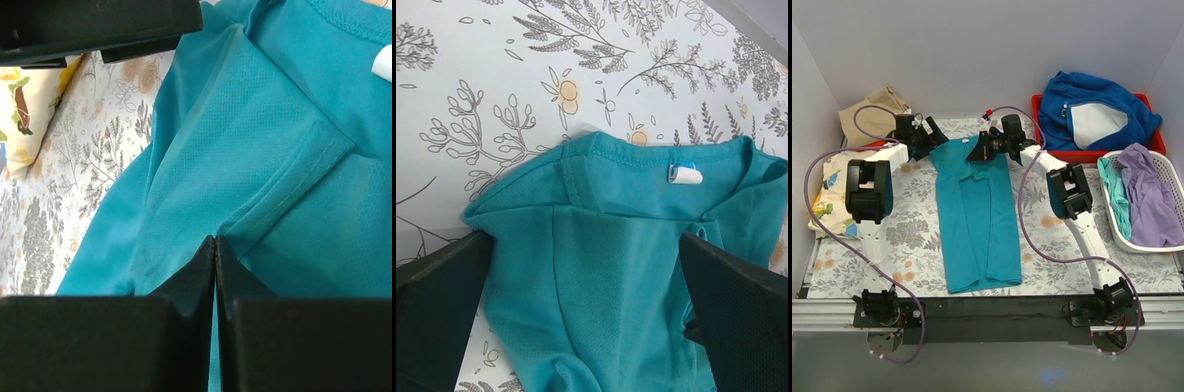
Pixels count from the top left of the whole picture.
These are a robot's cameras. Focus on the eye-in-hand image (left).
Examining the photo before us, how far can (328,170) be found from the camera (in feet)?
0.42

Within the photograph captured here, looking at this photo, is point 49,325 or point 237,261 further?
point 237,261

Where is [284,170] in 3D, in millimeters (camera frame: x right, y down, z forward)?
(39, -11, 137)

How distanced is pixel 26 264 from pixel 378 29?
1.454ft

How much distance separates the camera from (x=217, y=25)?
0.20 m

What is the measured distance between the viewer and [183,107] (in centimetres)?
20.8

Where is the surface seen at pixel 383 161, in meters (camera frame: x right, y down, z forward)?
(0.071, -0.013, 0.116)

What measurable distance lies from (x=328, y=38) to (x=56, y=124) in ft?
1.26

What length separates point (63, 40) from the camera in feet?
0.43

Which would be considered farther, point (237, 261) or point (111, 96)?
point (111, 96)

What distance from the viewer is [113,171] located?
29.1 cm

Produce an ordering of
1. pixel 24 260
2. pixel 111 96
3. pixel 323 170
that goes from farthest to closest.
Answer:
pixel 24 260
pixel 111 96
pixel 323 170

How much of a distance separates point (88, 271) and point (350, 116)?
0.21 meters

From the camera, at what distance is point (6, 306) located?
0.114 feet

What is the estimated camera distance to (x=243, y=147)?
161mm

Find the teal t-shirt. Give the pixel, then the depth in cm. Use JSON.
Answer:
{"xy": [284, 163], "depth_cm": 14.0}

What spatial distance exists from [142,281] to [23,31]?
0.449 ft

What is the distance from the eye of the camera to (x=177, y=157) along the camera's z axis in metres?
0.19
